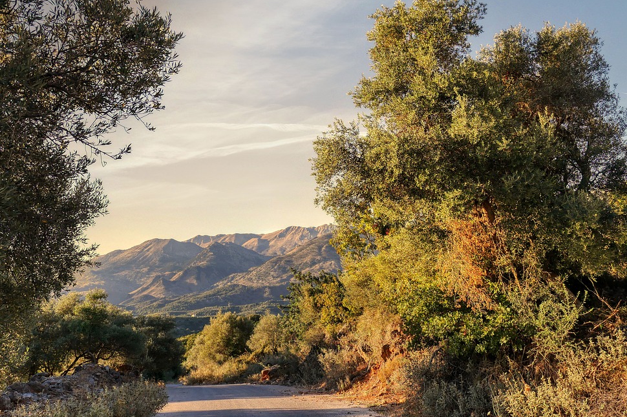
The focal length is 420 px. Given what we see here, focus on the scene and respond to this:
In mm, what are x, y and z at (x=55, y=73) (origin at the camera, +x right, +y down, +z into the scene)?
(-4456, -2325, 6854)

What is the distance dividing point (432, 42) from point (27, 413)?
15.9 meters

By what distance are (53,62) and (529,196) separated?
1276 centimetres

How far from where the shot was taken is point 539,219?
1357 cm

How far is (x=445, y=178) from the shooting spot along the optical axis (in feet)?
40.7

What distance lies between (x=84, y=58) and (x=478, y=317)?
40.0ft

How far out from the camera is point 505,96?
14.9 metres

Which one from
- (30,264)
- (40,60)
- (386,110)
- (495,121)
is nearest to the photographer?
(40,60)

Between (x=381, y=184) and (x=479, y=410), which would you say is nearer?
(x=479, y=410)

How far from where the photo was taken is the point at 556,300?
13.3m

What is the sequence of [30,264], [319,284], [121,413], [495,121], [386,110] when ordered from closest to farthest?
[30,264]
[121,413]
[495,121]
[386,110]
[319,284]

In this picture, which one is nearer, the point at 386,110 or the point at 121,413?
the point at 121,413

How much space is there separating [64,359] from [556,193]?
3227 centimetres

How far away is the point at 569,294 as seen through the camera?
42.5ft

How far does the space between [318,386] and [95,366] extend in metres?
13.1

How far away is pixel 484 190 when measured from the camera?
42.7ft

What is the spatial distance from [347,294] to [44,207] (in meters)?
16.8

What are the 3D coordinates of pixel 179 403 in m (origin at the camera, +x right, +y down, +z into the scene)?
(-5.96, 8.58, 18.64)

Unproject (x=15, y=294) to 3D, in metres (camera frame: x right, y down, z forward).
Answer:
(-5.75, 1.67, 7.80)

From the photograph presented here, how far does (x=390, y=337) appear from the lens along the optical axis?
19232mm

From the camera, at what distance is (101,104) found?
300 inches

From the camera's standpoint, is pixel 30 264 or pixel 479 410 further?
pixel 479 410

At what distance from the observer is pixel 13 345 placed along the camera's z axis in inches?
323
